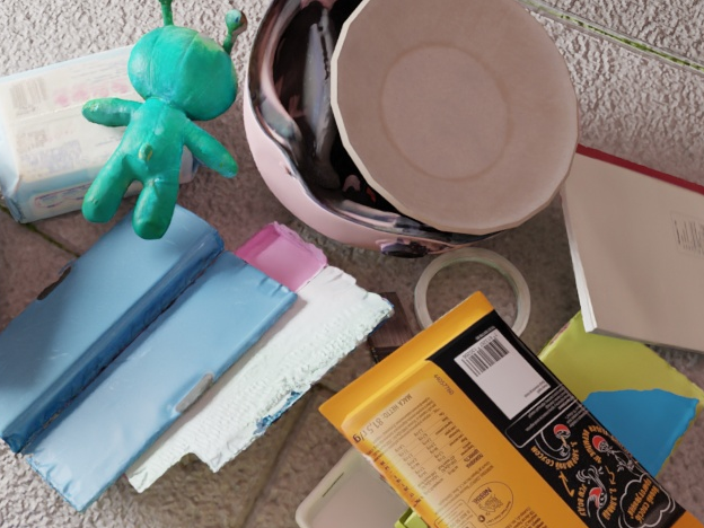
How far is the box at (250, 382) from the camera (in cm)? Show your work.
Endpoints: (339, 268), (128, 481)
True span ≈ 22.6 cm
Span in the image = √((339 − 128)² + (481 − 268)²) = 300 px
Focal length ≈ 1040 px
Distance from the camera = focal length × true span / span in the image = 1040 × 22.6 / 300 = 78.3 cm
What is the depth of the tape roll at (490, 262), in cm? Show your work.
Endpoints: (413, 291), (530, 291)
True span ≈ 9.5 cm
Span in the image = 530 − 413 = 117 px
Distance from the camera = focal length × true span / span in the image = 1040 × 9.5 / 117 = 84.4 cm
